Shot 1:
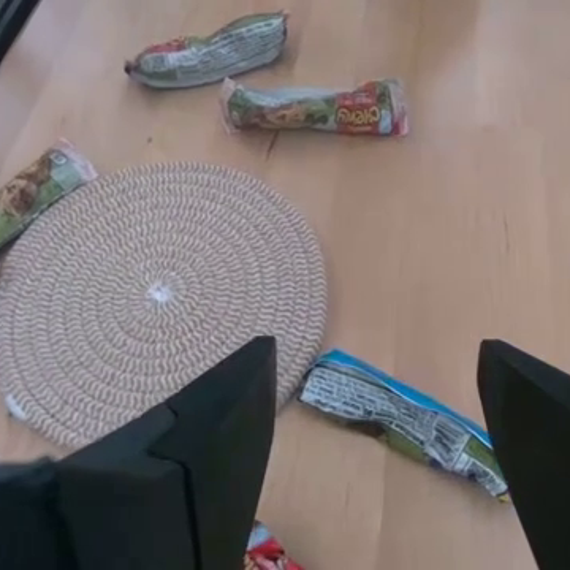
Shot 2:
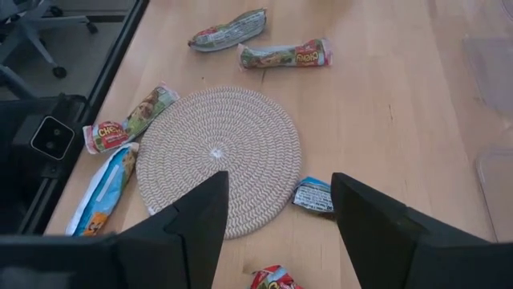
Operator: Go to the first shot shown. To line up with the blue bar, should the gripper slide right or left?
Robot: Right
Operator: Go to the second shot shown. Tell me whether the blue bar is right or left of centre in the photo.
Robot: Left
